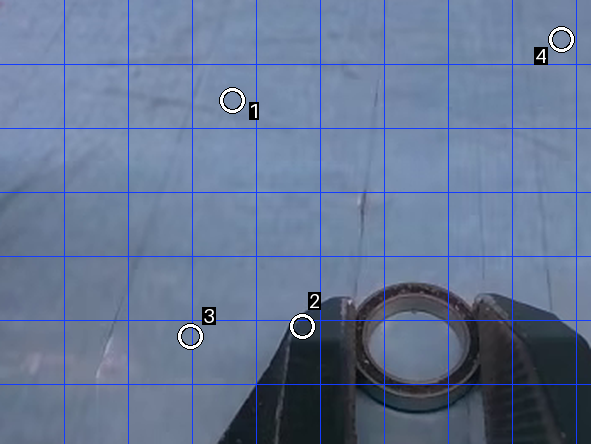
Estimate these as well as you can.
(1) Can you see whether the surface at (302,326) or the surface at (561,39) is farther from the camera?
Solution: The surface at (561,39).
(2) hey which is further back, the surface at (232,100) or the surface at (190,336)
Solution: The surface at (232,100).
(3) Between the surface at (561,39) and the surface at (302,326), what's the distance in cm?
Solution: Roughly 11.0 cm.
